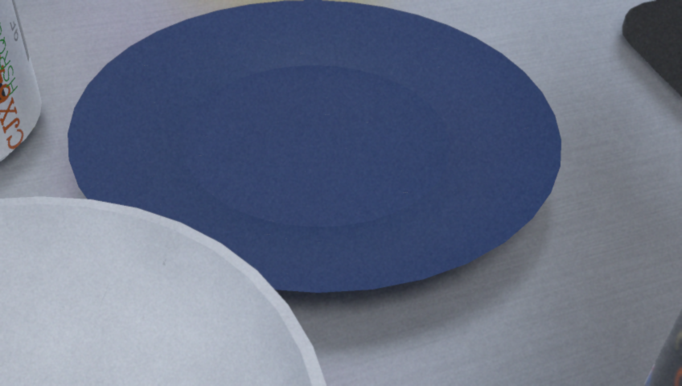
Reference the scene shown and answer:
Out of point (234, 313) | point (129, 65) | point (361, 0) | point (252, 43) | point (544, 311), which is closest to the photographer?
point (234, 313)

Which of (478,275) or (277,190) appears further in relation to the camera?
(277,190)

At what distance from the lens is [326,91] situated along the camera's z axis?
0.316 meters

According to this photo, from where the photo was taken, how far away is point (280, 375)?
0.179m

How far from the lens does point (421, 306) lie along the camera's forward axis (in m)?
0.235

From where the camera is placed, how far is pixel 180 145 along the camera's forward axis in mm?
285

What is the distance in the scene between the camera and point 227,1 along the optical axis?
1.253ft

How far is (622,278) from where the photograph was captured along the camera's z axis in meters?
0.247

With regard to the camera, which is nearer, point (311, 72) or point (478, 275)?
point (478, 275)

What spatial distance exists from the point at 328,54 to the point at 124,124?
3.85 inches

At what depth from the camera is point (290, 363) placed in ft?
0.575

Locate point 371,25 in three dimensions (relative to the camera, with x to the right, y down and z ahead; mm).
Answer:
(14, -75, 342)

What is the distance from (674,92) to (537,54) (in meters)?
0.061

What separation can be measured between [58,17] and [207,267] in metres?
0.220

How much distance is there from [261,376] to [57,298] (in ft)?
0.216

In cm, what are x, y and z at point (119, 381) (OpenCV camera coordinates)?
(-5.9, 5.0, 20.2)

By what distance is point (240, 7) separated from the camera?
1.133 ft
